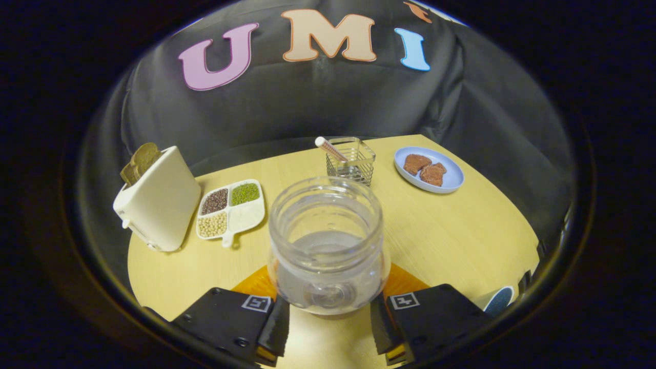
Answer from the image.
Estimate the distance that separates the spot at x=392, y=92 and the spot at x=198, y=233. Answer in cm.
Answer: 82.7 cm
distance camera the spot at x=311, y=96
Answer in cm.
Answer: 49.1 cm
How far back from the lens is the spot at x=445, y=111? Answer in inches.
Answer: 29.1 in
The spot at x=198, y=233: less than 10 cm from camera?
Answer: No
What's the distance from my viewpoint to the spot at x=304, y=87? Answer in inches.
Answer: 18.0 in
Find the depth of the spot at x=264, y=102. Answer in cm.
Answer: 45.2 cm
